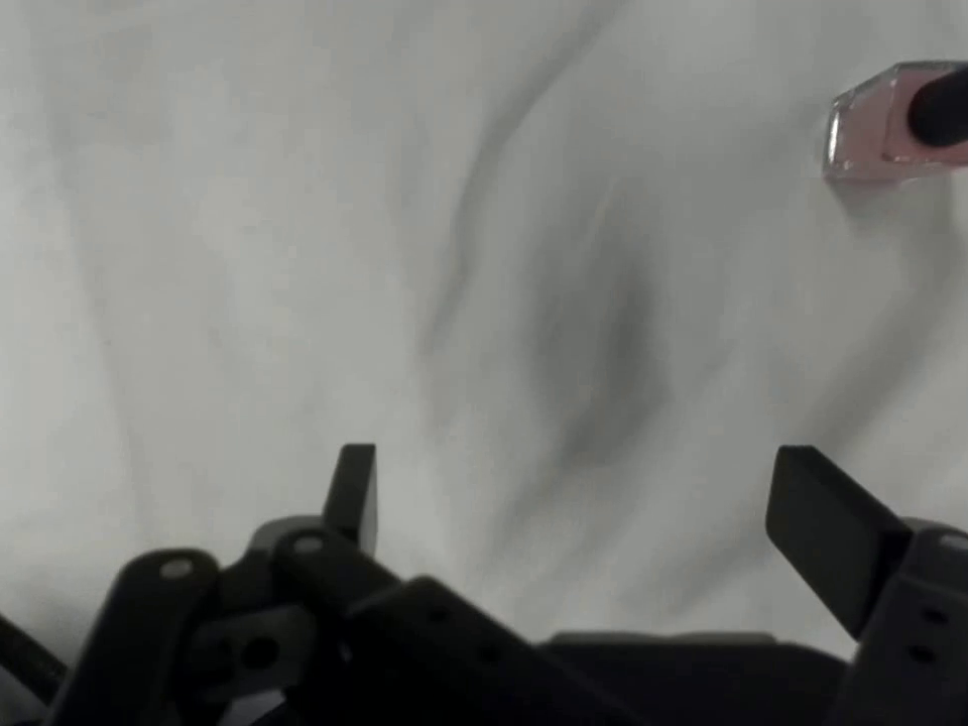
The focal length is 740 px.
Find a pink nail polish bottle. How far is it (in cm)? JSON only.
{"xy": [915, 119], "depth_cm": 19.8}
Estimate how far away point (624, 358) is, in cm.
26.2
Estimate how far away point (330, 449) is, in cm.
28.2
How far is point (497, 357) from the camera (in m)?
0.268
